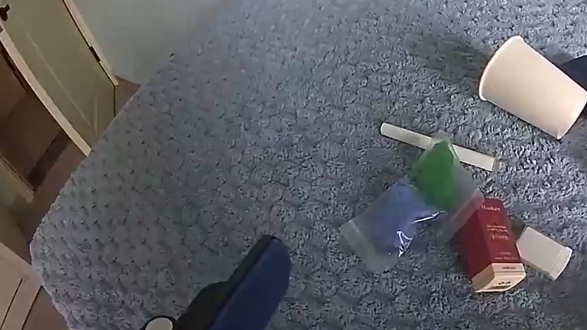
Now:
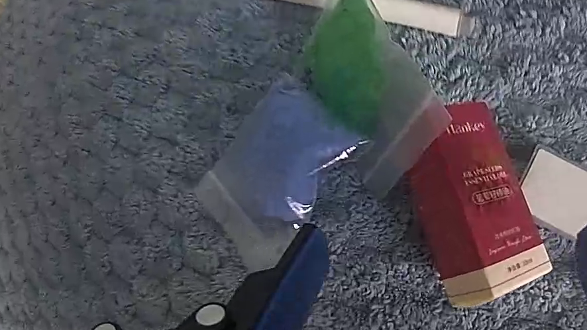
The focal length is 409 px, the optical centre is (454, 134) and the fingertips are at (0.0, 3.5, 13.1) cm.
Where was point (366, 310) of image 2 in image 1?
[428, 296]
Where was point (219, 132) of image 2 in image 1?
[358, 202]
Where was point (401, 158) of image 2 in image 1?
[457, 223]
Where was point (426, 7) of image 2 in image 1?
[477, 154]
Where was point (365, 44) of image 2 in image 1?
[446, 169]
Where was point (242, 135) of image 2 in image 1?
[374, 205]
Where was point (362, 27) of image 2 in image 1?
[446, 161]
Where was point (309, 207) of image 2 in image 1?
[409, 241]
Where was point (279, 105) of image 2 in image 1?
[400, 192]
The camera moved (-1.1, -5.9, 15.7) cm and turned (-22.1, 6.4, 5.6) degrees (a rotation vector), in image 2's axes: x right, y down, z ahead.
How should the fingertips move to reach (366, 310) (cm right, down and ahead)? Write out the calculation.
In image 1: (428, 296)
Lens distortion: significant, but it mostly cancels in the depth
Without the rotation = (428, 296) rotated by (22.1, -6.4, -5.6) degrees = (392, 135)
Parallax in y = 135 - 310 = -175 px
Pixels from centre = 135 - 134 = 1 px
Depth = (focal length * move down - pixels from centre * move ahead) / parallax = (409 * (-5.9) - 1 * 15.7) / (-175) = (-2413.1 - 15.7) / (-175) = -2428.8 / (-175) = 13.9 cm
Right of the camera: about -3.3 cm
Down from the camera: about 6.5 cm
From the fingertips = (right, down, depth) - fingertips = (-3.3, 6.5, 13.9) - (0.0, 3.5, 13.1) = (-3.3, 3.0, 0.8) cm
Between the fingers? no
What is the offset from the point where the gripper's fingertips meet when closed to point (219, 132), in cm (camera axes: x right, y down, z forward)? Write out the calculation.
In image 1: (358, 202)
Lens distortion: too large to triangulate
Estimated depth: about 16.3 cm
Right of the camera: about -10.6 cm
Down from the camera: about -0.1 cm
From the fingertips = (right, down, depth) - fingertips = (-10.6, -0.1, 16.3) - (0.0, 3.5, 13.1) = (-10.6, -3.6, 3.2) cm
Between the fingers? no
